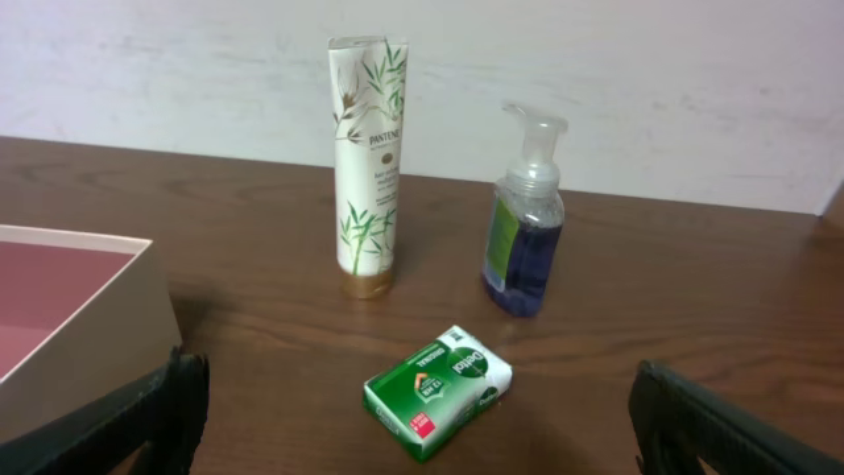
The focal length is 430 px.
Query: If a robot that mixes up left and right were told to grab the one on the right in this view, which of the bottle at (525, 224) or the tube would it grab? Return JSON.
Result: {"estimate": "the tube"}
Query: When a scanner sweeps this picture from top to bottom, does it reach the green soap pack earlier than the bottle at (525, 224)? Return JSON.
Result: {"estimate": "no"}
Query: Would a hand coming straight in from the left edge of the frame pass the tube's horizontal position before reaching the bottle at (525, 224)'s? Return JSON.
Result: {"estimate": "yes"}
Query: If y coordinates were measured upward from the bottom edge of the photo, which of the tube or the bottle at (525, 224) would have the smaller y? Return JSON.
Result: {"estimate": "the bottle"}
